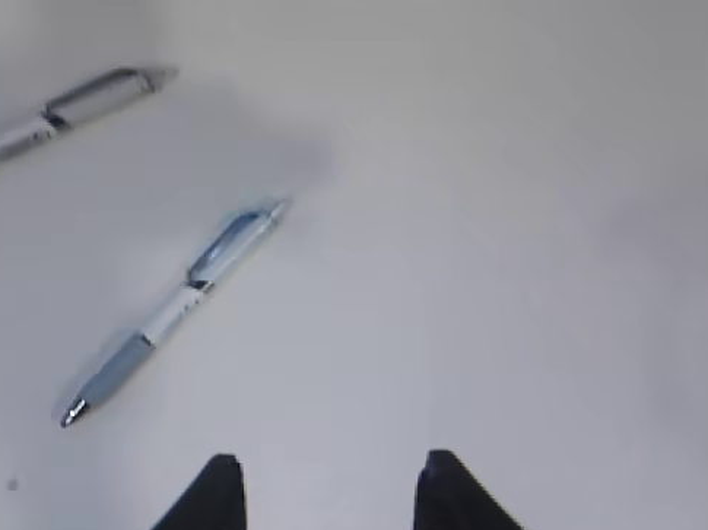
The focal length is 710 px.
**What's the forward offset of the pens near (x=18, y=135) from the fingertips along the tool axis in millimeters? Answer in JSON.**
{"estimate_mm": 238}

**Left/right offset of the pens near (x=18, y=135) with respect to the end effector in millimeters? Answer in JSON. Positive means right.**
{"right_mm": -136}

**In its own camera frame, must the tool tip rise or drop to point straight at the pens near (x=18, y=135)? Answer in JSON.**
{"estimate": "up"}

